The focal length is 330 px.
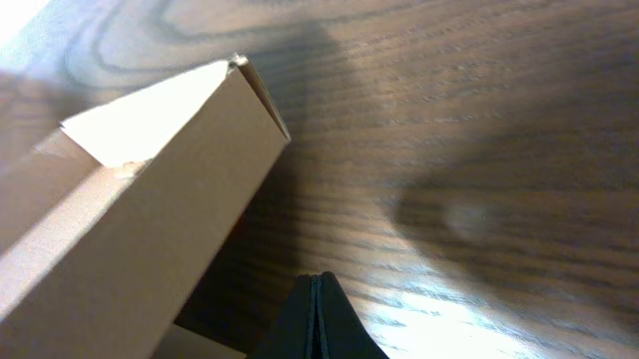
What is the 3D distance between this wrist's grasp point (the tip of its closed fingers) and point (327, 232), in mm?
48

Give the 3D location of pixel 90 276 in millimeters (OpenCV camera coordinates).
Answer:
(-54, 24, 77)

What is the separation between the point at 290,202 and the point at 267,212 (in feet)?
0.05

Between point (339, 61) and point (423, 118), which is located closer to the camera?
point (423, 118)

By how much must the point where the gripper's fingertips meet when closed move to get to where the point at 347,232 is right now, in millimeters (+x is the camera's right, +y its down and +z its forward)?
(13, -12, 41)

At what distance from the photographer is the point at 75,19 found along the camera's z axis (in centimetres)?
32.6

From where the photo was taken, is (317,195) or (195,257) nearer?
(195,257)

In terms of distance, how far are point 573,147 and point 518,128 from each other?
1.5 centimetres

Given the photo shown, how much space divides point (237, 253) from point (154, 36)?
174 mm

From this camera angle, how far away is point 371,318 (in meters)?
0.13

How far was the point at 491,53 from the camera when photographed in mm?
107

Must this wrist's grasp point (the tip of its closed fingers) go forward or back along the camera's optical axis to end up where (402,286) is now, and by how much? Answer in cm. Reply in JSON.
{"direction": "forward", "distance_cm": 2.6}

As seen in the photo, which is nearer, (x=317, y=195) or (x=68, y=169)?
(x=317, y=195)

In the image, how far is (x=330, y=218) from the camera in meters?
0.14

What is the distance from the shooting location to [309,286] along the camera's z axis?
0.08 metres

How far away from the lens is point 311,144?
148mm

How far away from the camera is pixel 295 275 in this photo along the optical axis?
0.494 ft

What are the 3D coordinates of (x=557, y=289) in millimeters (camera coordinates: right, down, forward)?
(71, 33, 94)

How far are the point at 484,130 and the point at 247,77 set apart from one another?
0.08 metres

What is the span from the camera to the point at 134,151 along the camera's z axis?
0.20 metres

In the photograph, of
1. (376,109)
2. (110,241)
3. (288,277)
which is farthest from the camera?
(288,277)

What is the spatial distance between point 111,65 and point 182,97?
0.18 m

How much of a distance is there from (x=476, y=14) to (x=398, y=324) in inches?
4.50

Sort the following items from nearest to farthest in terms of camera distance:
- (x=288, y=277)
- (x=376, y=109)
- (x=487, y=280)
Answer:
(x=487, y=280) → (x=376, y=109) → (x=288, y=277)

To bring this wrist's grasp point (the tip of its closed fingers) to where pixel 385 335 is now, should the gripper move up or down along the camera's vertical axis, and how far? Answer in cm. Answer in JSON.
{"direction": "down", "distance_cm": 2.6}

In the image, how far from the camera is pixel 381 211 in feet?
0.42

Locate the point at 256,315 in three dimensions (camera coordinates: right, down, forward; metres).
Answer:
(-0.031, 0.070, 0.164)
